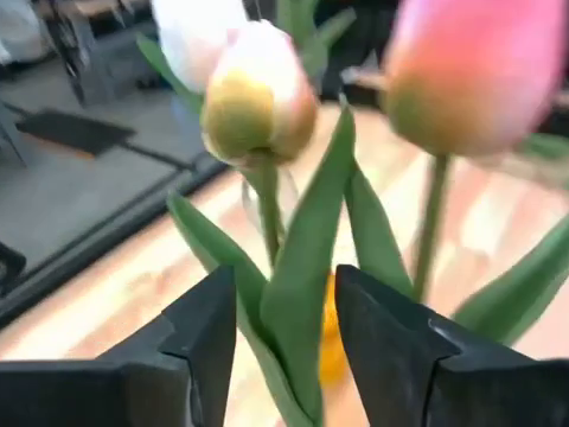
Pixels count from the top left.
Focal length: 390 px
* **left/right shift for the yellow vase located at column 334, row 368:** 0.062 meters right.
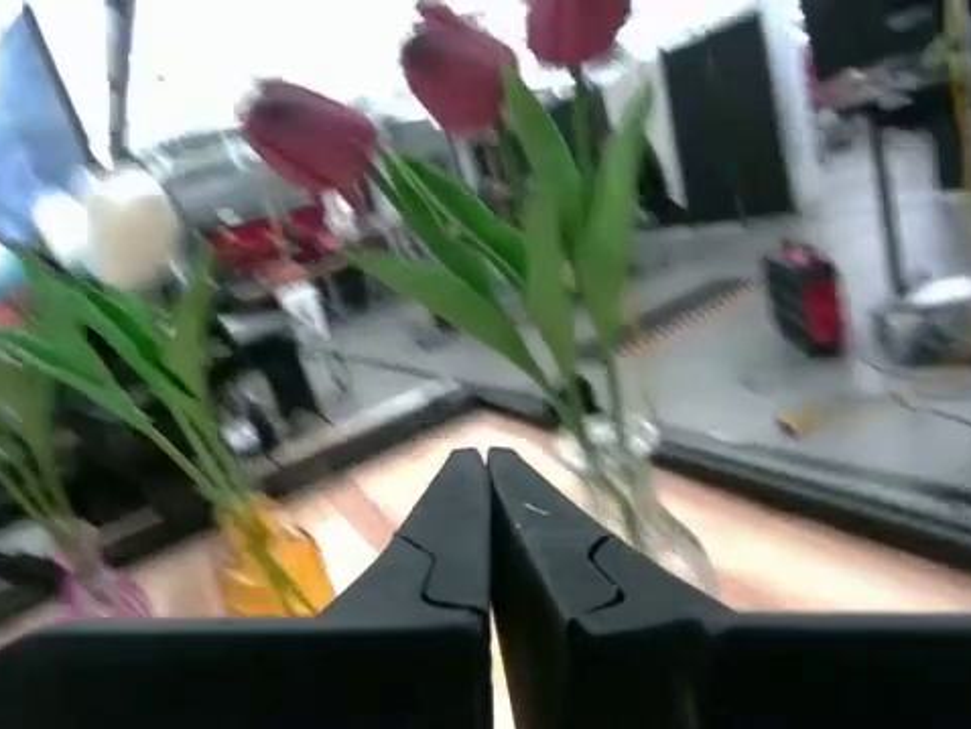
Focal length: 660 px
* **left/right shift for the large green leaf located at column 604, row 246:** 0.057 meters right.
